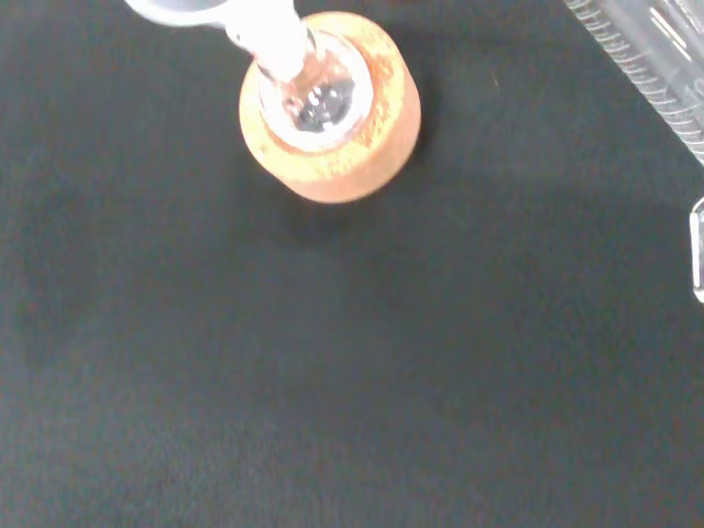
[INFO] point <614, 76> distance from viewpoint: 299 millimeters.
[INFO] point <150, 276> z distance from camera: 351 millimeters.
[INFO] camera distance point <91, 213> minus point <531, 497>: 99 millimeters.
